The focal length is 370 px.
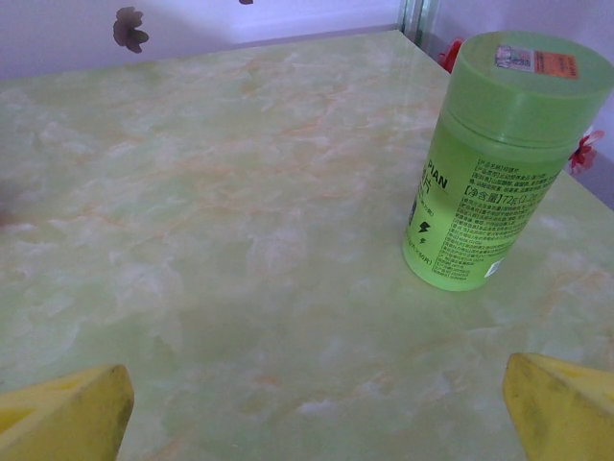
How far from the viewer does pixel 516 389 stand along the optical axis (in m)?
0.088

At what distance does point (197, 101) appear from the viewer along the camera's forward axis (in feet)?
1.047

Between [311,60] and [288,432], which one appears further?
[311,60]

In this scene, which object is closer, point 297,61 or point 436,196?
point 436,196

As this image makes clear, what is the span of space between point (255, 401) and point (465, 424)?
85 mm

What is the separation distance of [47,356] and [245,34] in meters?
0.365

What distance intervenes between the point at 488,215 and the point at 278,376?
4.34 inches

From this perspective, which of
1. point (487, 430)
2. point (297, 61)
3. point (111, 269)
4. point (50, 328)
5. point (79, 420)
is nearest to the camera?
point (79, 420)

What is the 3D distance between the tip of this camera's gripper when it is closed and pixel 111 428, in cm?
4.9

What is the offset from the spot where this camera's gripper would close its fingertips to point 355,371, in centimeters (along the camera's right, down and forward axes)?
(1.8, 2.5, 7.0)

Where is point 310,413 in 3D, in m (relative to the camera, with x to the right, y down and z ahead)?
(0.000, 0.074, 0.151)

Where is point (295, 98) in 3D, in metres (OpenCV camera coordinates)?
(-0.013, -0.114, 0.321)

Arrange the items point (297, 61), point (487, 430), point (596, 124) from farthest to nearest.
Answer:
point (297, 61), point (596, 124), point (487, 430)

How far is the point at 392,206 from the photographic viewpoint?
0.761 feet

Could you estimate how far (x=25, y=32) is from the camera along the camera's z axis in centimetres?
34.5

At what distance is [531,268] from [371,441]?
12.6 centimetres

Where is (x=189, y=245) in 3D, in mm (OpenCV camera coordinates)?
(-68, 8, 211)

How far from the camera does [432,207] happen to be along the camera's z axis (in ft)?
0.534

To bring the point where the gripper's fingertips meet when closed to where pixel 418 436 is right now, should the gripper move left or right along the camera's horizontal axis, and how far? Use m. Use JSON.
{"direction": "right", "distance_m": 0.041}

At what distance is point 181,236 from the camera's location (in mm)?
215

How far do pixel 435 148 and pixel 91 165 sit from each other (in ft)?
0.762

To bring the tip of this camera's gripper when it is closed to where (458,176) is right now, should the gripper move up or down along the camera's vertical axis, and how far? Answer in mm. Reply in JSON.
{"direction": "up", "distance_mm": 57}

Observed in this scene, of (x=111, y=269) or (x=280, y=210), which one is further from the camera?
(x=280, y=210)

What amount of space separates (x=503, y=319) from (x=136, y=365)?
0.563 ft

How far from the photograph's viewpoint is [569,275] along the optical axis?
0.197 metres

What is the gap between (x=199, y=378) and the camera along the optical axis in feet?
0.527

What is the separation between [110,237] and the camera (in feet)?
0.707
